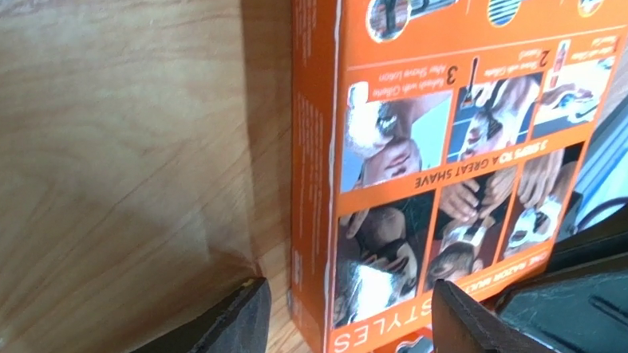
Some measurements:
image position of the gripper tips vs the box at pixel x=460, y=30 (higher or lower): lower
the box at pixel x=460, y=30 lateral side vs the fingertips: right
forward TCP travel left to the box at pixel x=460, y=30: 0.026 m
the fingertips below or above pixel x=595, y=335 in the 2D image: above
